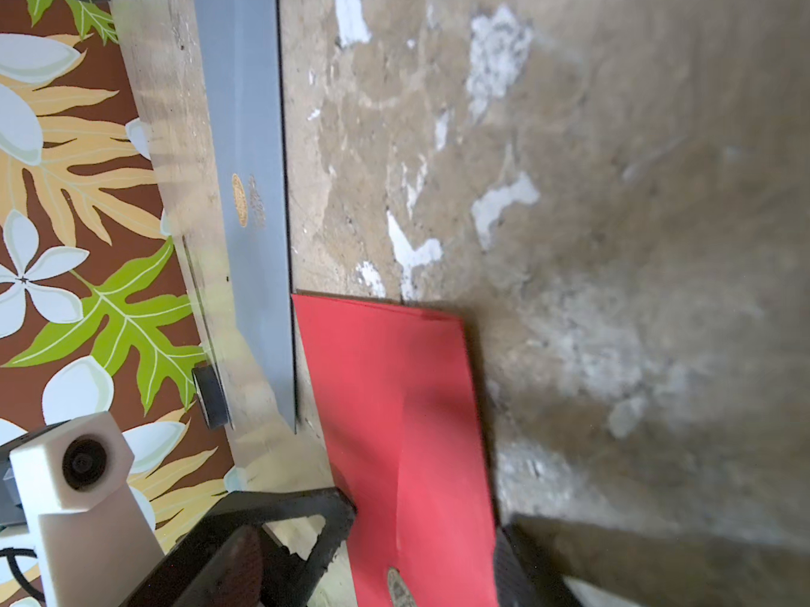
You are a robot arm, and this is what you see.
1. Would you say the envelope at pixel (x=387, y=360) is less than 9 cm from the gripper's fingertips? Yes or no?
yes
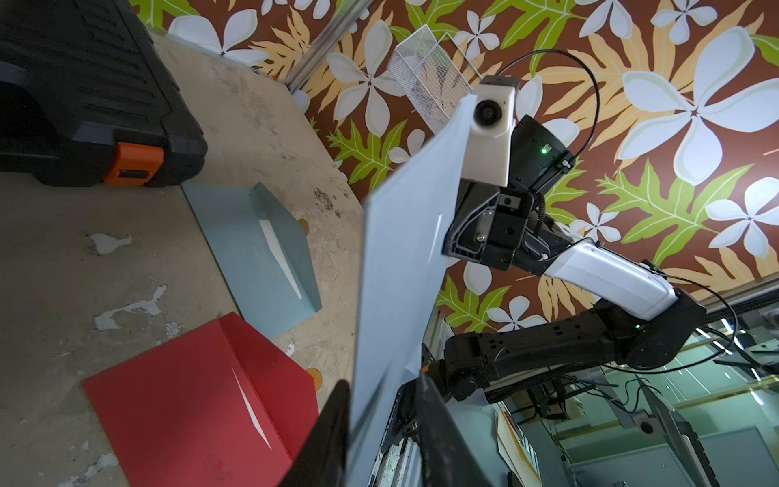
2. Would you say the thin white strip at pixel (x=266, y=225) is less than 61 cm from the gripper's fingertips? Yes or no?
yes
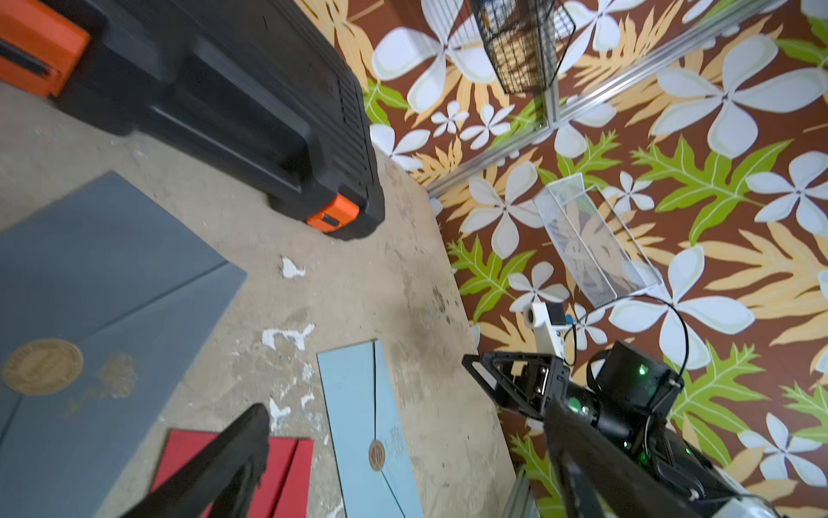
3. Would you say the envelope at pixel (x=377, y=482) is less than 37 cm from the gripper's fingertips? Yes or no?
yes
